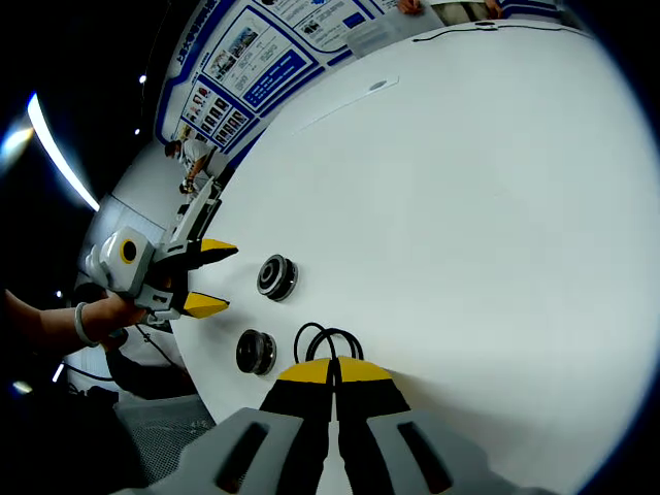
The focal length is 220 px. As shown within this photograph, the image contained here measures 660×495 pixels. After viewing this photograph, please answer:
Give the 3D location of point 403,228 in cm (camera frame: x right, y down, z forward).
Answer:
(5.0, -1.9, 15.0)

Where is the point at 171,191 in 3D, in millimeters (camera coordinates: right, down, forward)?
(-3052, -1209, 3150)

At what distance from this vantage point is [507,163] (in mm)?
111

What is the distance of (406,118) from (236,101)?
2842 mm

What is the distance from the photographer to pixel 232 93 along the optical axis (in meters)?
1.900

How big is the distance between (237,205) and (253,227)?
0.190 metres

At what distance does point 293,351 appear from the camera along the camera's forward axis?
162 millimetres

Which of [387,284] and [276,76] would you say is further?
[276,76]

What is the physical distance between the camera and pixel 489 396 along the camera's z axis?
6.8 cm

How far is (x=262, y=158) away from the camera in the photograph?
570 mm

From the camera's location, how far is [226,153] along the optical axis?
2.981 meters

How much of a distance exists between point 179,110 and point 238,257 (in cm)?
360.0

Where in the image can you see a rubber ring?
(332,340)

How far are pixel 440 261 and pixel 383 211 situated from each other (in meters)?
0.068

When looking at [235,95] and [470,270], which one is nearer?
[470,270]

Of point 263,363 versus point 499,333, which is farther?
point 263,363

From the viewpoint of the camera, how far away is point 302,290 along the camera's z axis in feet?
0.620

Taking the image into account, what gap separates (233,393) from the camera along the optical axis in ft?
0.601
